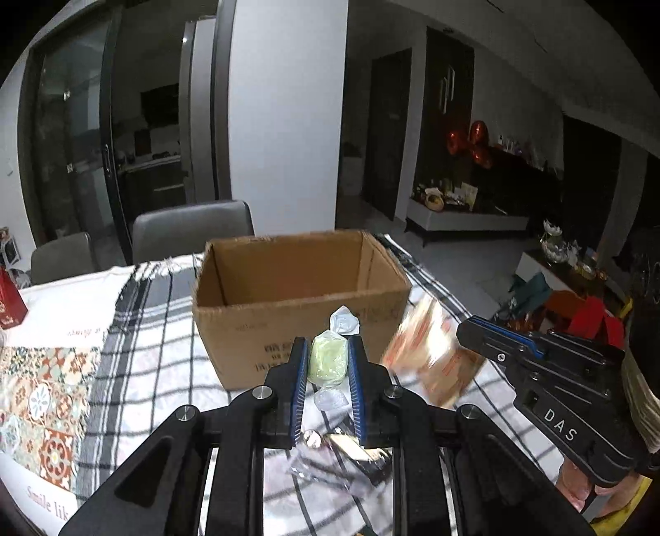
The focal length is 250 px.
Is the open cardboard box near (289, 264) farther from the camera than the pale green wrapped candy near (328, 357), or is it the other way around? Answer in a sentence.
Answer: Between the open cardboard box near (289, 264) and the pale green wrapped candy near (328, 357), the more distant from the lens is the open cardboard box.
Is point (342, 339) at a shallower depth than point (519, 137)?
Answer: Yes
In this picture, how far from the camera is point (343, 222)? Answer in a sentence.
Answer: From where the picture was taken, point (343, 222) is about 273.1 cm away.
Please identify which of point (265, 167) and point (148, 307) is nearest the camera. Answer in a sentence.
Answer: Of the two, point (265, 167) and point (148, 307), the one nearest the camera is point (148, 307).
